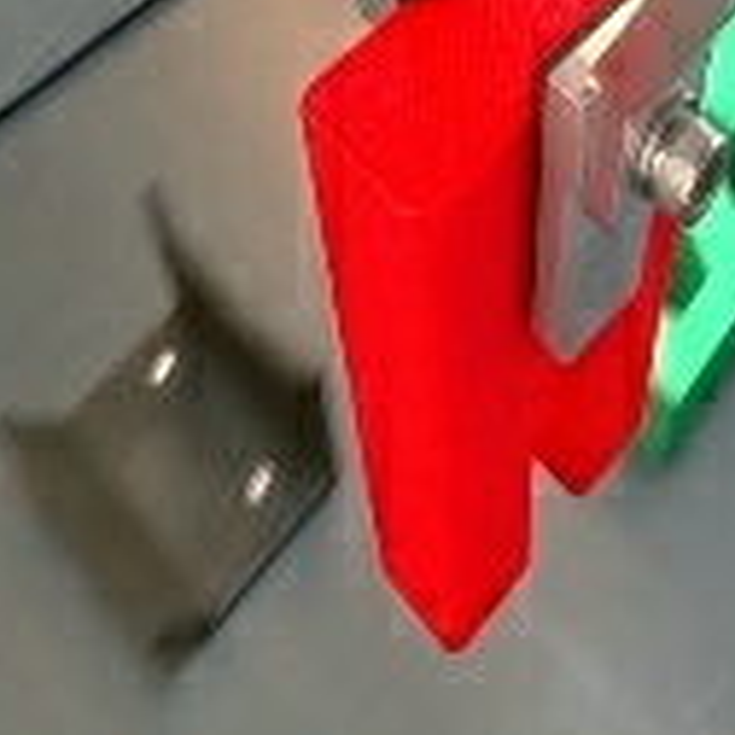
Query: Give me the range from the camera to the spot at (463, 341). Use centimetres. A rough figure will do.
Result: 14 centimetres
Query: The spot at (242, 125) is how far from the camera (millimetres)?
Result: 567 millimetres
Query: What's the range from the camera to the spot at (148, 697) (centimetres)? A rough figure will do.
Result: 42 centimetres
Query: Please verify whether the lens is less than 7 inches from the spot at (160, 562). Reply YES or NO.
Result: NO
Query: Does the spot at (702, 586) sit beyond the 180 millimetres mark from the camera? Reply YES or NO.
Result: YES
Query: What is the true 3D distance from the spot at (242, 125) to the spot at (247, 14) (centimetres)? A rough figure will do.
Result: 8 centimetres
